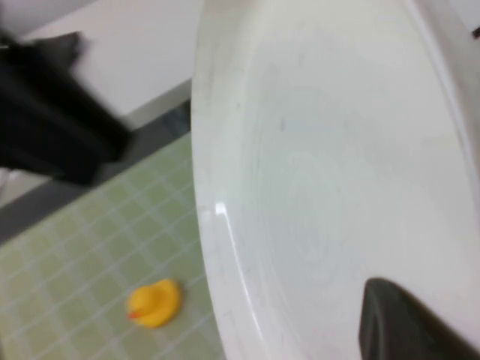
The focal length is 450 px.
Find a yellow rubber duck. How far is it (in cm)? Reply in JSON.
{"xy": [152, 305], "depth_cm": 46.1}
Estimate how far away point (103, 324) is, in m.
0.487
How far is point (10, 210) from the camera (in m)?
0.665
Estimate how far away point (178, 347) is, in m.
0.447
